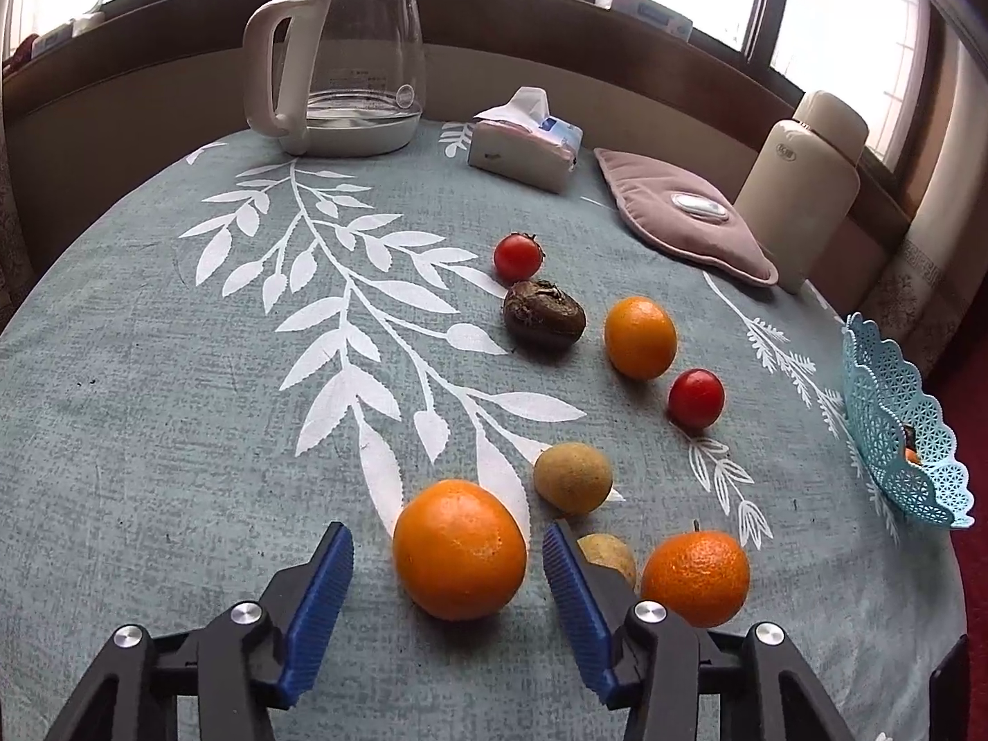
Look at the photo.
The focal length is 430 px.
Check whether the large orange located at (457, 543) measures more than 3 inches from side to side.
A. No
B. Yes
A
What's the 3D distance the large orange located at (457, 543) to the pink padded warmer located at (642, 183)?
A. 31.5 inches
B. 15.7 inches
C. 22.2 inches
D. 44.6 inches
B
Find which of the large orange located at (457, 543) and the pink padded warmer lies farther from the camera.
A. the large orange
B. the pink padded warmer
B
